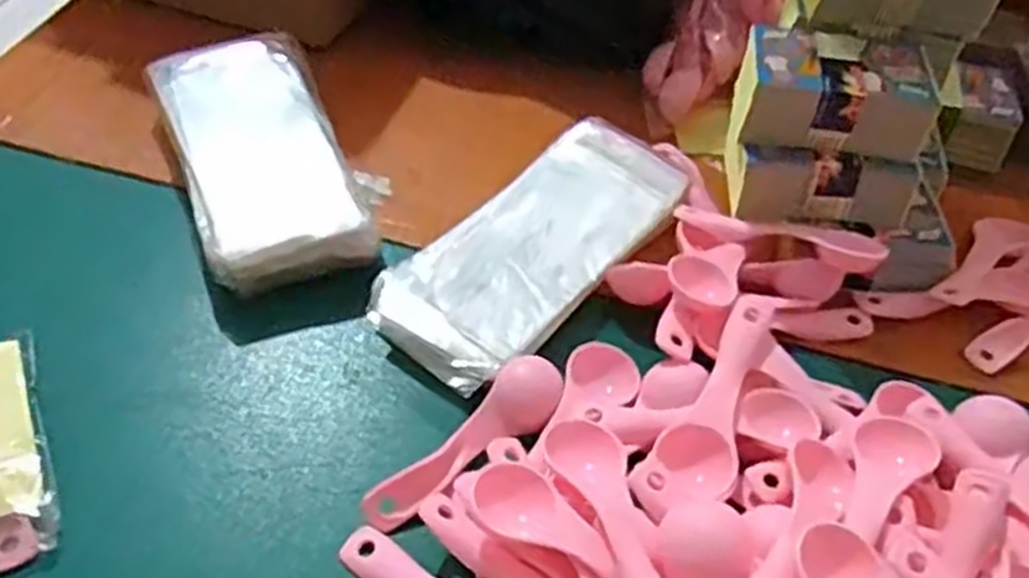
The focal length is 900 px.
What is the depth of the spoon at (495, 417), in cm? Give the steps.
Opposite edges: (378, 530), (555, 366)
Real span across the view ≈ 11.1 cm
Span in pixels = √((555 − 378)² + (530 − 366)²) = 241 px
Distance from the camera = focal length × real span / span in pixels = 900 × 11.1 / 241 = 41.5 cm
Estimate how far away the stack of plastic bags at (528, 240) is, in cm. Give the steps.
Opposite edges: (403, 352), (661, 157)
Real span across the view ≈ 17.9 cm
Span in pixels = √((661 − 403)² + (352 − 157)²) = 323 px
Distance from the camera = focal length × real span / span in pixels = 900 × 17.9 / 323 = 49.9 cm
